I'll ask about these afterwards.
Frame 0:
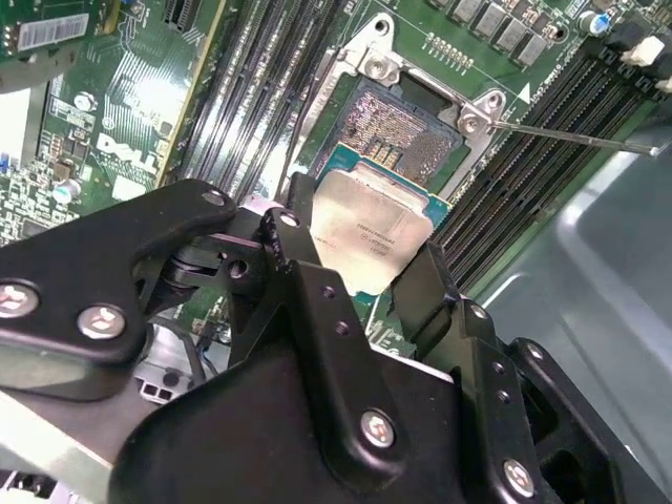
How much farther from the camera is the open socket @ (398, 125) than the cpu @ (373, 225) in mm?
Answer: about 27 mm
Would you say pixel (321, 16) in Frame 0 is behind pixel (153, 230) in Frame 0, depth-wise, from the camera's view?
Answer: yes
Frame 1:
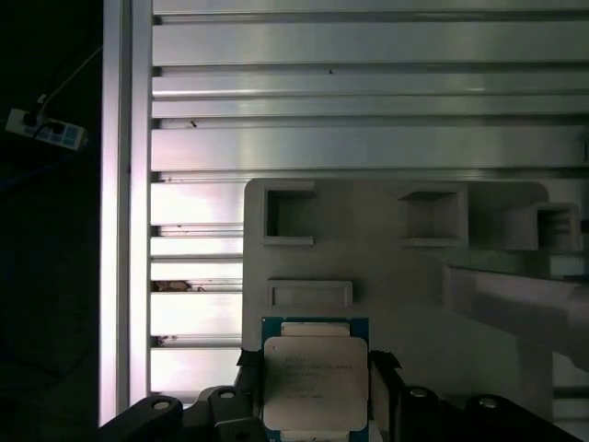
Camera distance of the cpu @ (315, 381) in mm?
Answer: about 148 mm
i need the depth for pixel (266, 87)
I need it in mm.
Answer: about 269 mm
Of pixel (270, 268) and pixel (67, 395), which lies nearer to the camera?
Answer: pixel (270, 268)
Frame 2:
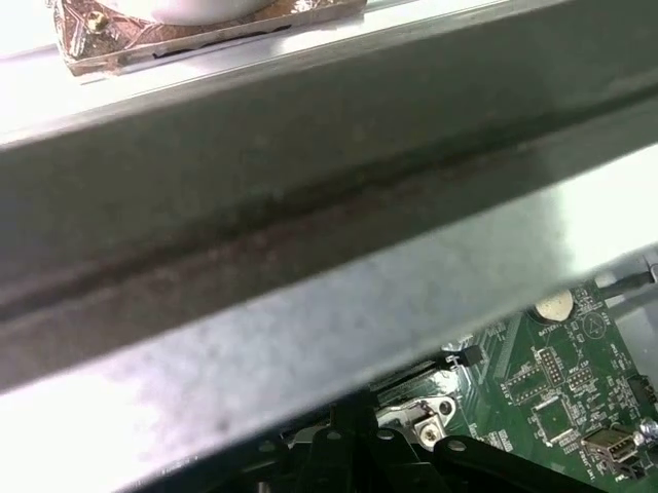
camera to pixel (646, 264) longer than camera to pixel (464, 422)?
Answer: yes
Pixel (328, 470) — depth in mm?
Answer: about 82 mm
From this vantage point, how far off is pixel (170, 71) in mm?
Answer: about 202 mm
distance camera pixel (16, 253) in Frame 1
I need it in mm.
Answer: about 1075 mm
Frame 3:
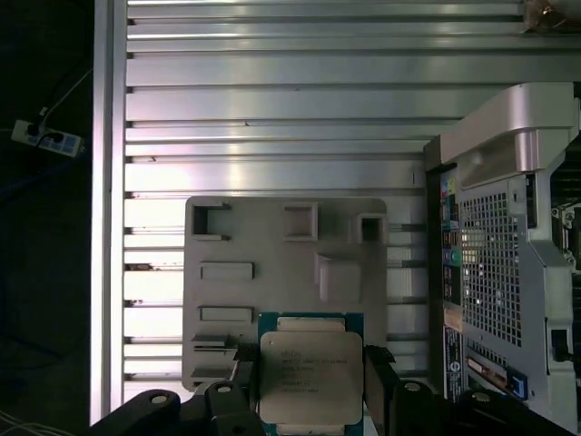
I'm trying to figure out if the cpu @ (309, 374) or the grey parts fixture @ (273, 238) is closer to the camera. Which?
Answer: the cpu
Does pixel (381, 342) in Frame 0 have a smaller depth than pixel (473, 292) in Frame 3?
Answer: yes
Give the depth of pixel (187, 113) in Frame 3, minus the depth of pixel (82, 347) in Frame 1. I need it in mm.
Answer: -669 mm
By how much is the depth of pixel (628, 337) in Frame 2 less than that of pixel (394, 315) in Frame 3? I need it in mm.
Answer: 180 mm
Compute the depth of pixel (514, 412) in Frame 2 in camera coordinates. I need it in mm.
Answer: about 179 mm
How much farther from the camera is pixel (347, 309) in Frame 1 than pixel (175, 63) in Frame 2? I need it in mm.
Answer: 49 mm
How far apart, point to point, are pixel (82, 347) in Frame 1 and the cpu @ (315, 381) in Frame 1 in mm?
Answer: about 1157 mm
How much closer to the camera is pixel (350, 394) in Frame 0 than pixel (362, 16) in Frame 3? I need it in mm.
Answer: 340 mm
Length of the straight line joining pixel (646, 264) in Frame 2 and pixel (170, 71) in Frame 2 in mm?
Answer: about 271 mm
